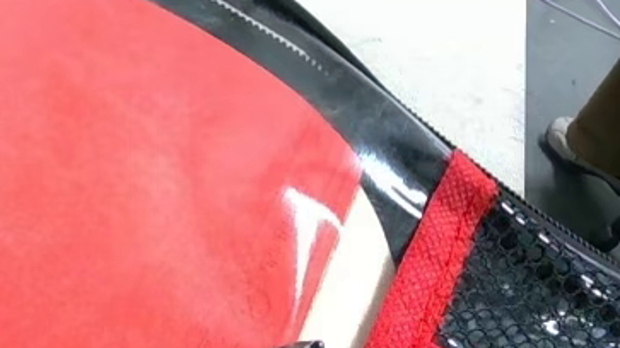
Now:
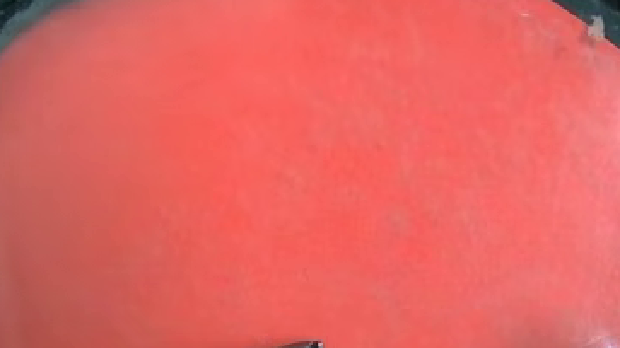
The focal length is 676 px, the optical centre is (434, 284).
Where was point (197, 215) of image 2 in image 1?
out of view
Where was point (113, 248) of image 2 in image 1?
out of view
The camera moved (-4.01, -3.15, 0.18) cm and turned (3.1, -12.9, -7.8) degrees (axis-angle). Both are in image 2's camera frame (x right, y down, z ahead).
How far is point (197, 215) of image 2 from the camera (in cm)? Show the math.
Same point in image 1: out of view, so can't triangulate
Depth ≈ 11.6 cm
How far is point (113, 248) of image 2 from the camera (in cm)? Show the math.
Same point in image 1: out of view, so can't triangulate
Depth ≈ 11.0 cm
